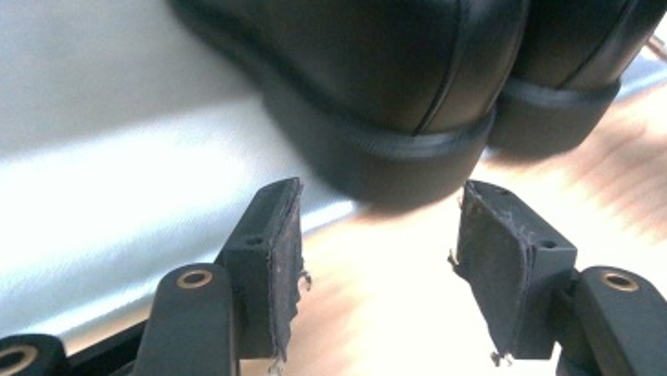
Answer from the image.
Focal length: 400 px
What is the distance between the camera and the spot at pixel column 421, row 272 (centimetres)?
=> 16.7 centimeters
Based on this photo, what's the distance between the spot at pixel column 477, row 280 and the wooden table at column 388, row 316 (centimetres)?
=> 6.7 centimeters
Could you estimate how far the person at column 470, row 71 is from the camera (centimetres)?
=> I don't see a person.
